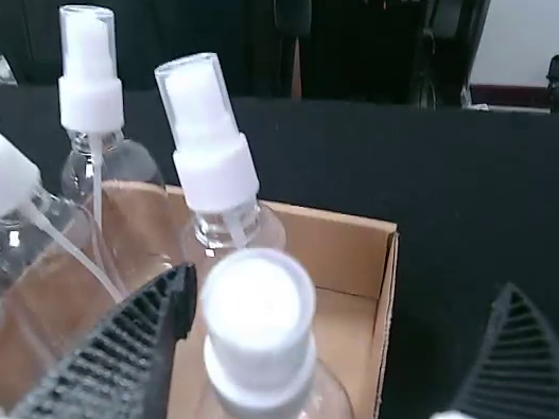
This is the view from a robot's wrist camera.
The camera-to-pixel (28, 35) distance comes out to 618 mm.
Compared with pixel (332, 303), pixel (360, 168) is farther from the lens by 80 mm.
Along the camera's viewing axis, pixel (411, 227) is 312 mm out.
